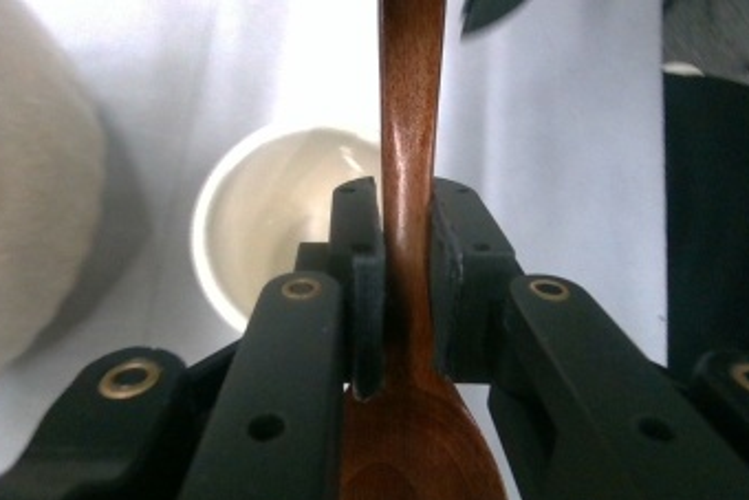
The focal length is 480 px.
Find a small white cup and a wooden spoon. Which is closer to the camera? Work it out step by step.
Small white cup: pixel (263, 201), depth ≈ 14.3 cm
Wooden spoon: pixel (395, 452), depth ≈ 9.5 cm
Compare the depths: 9.5 < 14.3
Answer: wooden spoon
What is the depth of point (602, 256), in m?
0.189
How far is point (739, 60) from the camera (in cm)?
85.9
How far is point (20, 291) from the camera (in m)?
0.145
